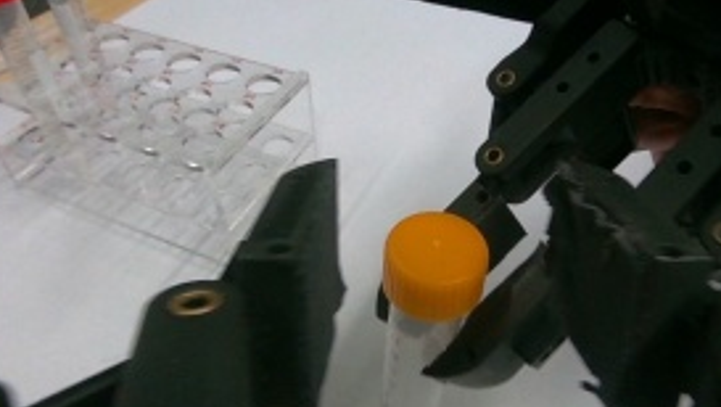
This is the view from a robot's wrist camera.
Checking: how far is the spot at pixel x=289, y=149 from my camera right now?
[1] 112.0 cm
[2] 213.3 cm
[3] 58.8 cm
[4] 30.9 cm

[4]

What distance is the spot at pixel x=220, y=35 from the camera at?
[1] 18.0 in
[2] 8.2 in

[1]

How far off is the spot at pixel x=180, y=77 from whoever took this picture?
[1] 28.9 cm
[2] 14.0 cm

[1]

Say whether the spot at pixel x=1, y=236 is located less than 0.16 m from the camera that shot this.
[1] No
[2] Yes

[1]

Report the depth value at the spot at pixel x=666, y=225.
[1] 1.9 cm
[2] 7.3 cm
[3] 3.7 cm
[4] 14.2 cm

[2]

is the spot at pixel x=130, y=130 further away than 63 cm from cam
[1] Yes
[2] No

[2]

